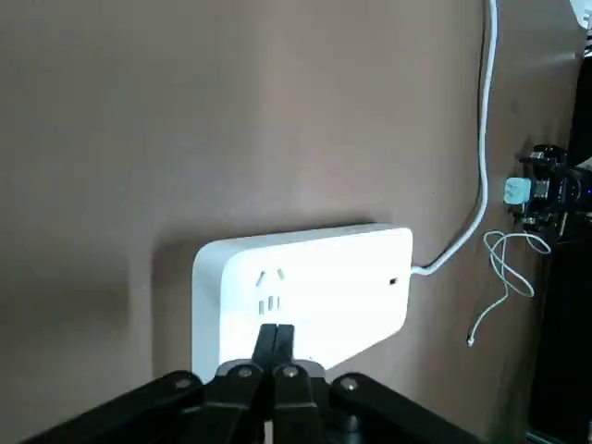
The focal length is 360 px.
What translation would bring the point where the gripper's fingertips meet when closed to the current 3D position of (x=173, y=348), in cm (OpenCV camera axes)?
(-5.4, 1.0, 2.2)

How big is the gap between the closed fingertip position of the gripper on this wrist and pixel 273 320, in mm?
34

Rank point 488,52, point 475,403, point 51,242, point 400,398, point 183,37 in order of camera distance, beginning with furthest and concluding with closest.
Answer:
point 475,403, point 488,52, point 183,37, point 51,242, point 400,398

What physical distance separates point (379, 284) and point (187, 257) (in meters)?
0.15

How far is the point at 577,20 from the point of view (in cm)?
83.1

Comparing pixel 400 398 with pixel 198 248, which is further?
pixel 198 248

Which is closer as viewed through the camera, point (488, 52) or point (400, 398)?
point (400, 398)

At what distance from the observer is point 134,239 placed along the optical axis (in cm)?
15.8

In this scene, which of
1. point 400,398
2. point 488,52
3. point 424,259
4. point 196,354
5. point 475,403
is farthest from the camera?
point 475,403

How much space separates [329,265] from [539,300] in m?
1.00

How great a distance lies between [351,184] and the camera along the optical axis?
0.27 metres

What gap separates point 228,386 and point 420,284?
0.32m

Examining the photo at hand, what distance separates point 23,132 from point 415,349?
391 millimetres

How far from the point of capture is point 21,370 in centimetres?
13.3

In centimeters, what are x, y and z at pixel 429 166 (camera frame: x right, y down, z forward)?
(13.4, -6.2, 36.2)

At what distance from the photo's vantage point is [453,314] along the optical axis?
471mm

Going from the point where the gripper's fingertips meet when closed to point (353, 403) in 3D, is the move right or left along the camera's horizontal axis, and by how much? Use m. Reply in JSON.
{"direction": "right", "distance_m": 0.023}

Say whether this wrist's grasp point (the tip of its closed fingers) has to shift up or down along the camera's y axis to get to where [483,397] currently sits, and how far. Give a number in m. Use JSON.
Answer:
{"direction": "down", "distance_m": 0.260}

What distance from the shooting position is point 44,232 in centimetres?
13.3

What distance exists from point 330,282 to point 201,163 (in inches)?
4.10

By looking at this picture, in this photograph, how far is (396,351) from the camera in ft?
1.19

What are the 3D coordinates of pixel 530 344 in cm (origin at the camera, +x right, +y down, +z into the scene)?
(61.9, 31.2, 94.4)

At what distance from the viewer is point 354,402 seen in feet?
0.31

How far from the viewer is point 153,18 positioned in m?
0.15

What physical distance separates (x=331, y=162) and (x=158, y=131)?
124 millimetres

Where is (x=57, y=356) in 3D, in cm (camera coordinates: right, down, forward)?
(-9.5, 5.2, 14.1)

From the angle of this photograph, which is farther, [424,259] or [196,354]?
[424,259]
